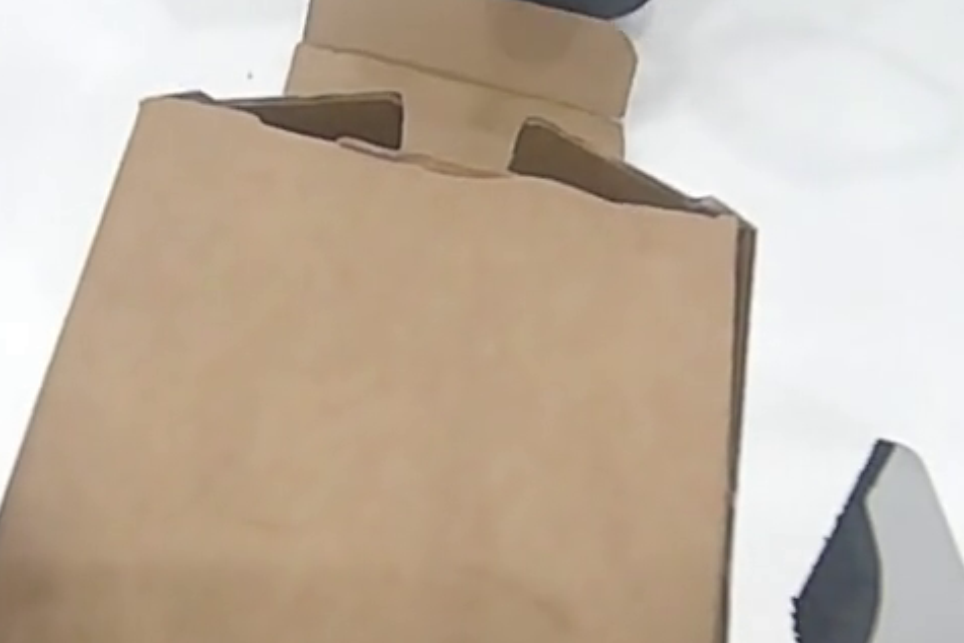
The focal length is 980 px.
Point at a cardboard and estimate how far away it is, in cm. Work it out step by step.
Position in the image: (370, 502)
Edges: (67, 322), (732, 470)
Size in the image = √((732 − 67)² + (470 − 322)²) = 681 px
Real size ≈ 7.6 cm
Distance = focal length × real size / size in the image = 980 × 7.6 / 681 = 10.9 cm
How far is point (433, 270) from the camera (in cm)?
11.3
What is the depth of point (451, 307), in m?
0.11
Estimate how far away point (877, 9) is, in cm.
25.6
